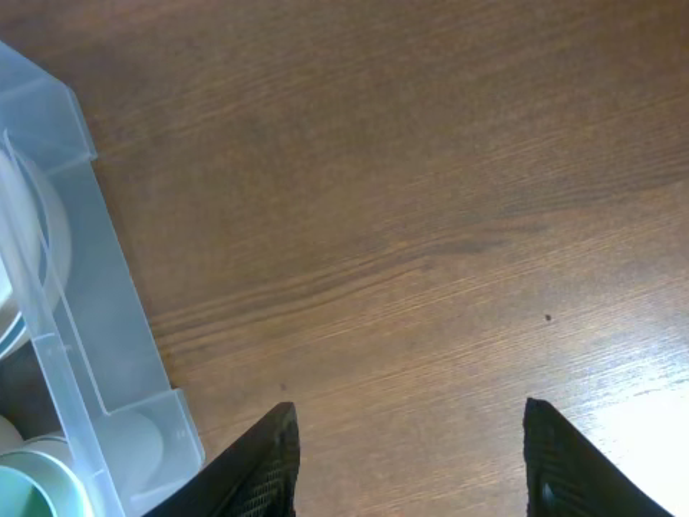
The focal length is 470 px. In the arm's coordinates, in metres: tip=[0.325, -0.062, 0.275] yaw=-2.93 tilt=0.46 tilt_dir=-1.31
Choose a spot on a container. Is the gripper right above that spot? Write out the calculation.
Container: pixel (36, 137)
Where the gripper would land: (411, 310)
Error right in the image ≈ -0.292 m
Error up in the image ≈ 0.135 m
Image right, in the arm's axes = (cos(yaw), sin(yaw)) = (cos(-2.93), sin(-2.93)) = (-0.978, -0.210)
Image up, in the arm's axes = (-sin(yaw), cos(yaw)) = (0.210, -0.978)
Move = error right · image right + error up · image up = -0.292 · (-0.978, -0.210) + 0.135 · (0.210, -0.978) = (0.314, -0.071) m
Target = tip + move = (0.325, -0.062) + (0.314, -0.071) = (0.639, -0.133) m
Distance to move = √(0.314² + (-0.071)²) = 0.322 m
Lined up (within 0.02 m)? 0.322 ≥ 0.02, so no
